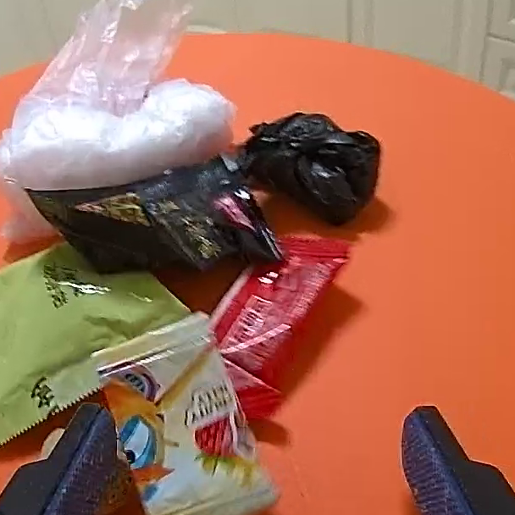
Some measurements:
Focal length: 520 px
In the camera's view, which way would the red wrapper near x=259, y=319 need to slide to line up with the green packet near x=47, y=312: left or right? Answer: Left
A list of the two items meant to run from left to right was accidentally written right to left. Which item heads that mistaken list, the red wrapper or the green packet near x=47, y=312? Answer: The red wrapper
